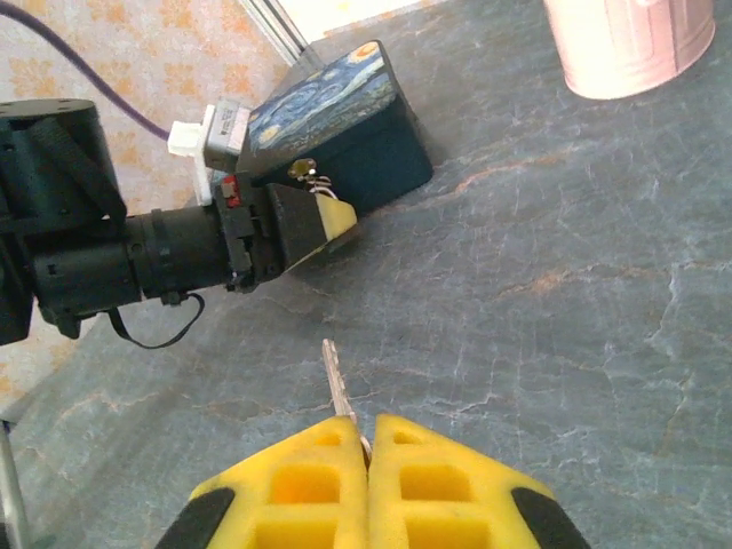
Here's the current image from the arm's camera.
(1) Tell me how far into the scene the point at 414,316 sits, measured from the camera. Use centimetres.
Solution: 29.6 cm.
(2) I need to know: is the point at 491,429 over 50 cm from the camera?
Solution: No.
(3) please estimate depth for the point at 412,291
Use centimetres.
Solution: 30.8 cm.
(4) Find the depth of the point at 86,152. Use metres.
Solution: 0.234 m.
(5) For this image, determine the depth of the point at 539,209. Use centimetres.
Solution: 28.6 cm.
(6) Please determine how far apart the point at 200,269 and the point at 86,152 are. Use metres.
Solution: 0.090 m.
